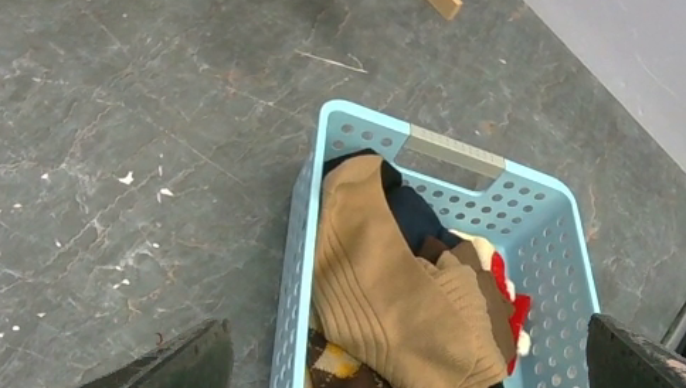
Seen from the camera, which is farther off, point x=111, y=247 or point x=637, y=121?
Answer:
point x=637, y=121
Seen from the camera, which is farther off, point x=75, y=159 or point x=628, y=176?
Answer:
point x=628, y=176
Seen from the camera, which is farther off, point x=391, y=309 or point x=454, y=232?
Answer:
point x=454, y=232
